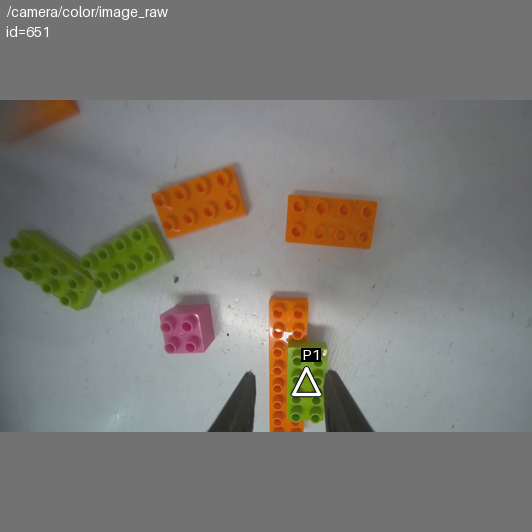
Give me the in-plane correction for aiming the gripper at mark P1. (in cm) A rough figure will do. right 2 cm / down 5 cm
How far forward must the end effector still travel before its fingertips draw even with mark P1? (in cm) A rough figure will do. 3 cm
